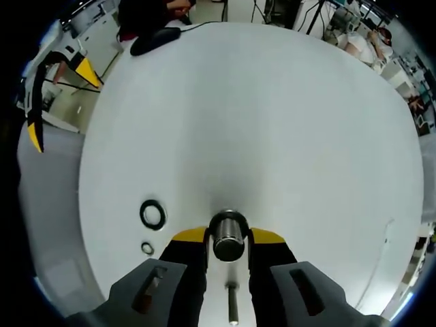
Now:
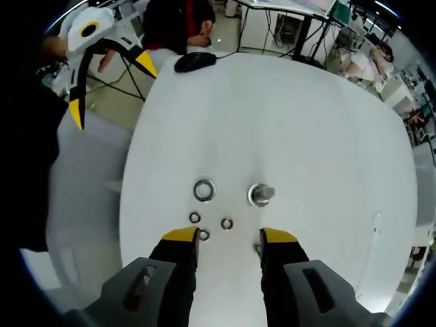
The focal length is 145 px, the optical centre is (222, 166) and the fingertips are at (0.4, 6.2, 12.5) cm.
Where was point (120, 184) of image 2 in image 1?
[79, 199]
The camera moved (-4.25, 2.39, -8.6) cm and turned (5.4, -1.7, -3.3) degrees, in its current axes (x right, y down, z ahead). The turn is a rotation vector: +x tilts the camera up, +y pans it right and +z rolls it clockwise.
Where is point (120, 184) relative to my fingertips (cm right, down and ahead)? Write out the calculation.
Match in image 1: (79, 199)
Lens distortion: too large to triangulate
Depth ≈ 24.8 cm
Right of the camera ≈ -21.6 cm
Down from the camera ≈ 3.7 cm
Offset = (right, down, depth) - fingertips = (-21.6, 3.7, 24.8) - (0.4, 6.2, 12.5) = (-22.0, -2.5, 12.3) cm
If I closed now, would that point be between the fingertips? no
